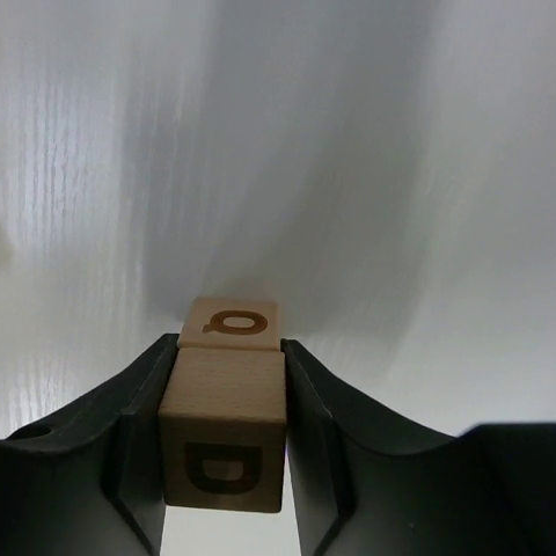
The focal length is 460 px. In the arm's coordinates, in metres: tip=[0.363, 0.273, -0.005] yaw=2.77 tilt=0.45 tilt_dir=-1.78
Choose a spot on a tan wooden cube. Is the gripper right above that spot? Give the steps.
Tan wooden cube: at (221, 410)
Where the gripper would land: (225, 349)
Gap right in the picture ≈ 0.002 m
Gap up in the picture ≈ 0.011 m, ignoring height (the point only appears below the landing spot because of the viewpoint)
Picture right, in the arm's axes = (cos(yaw), sin(yaw)) = (cos(2.77), sin(2.77)) = (-0.932, 0.363)
Picture up, in the arm's axes = (-sin(yaw), cos(yaw)) = (-0.363, -0.932)
Move = gap right × picture right + gap up × picture up = 0.002 × (-0.932, 0.363) + 0.011 × (-0.363, -0.932) = (-0.006, -0.010) m
Target = tip + move = (0.363, 0.273) + (-0.006, -0.010) = (0.357, 0.263) m
Length of the move = √((-0.006)² + (-0.010)²) = 0.012 m
Lined up (within 0.02 m)? 0.012 < 0.02, so yes
